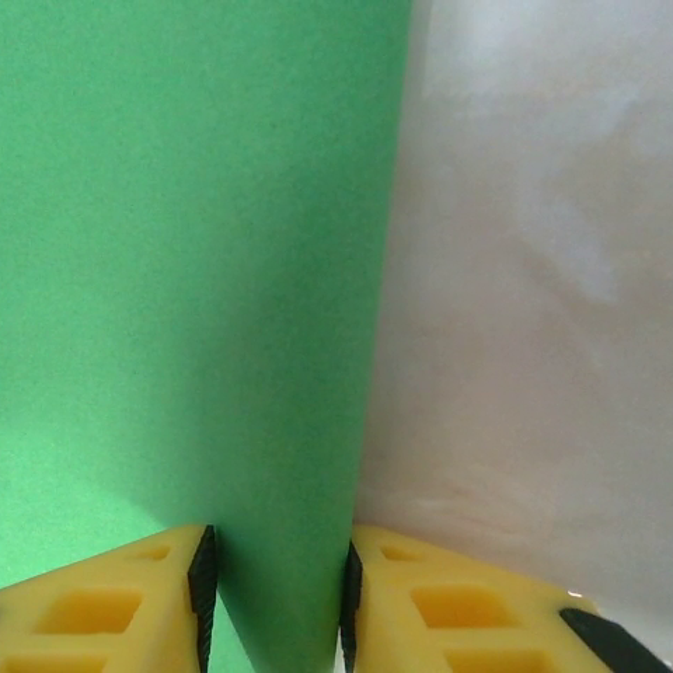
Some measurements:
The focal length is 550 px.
### How close are the fingertips to the green paper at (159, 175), distance-wise?
Around 6.4 centimetres

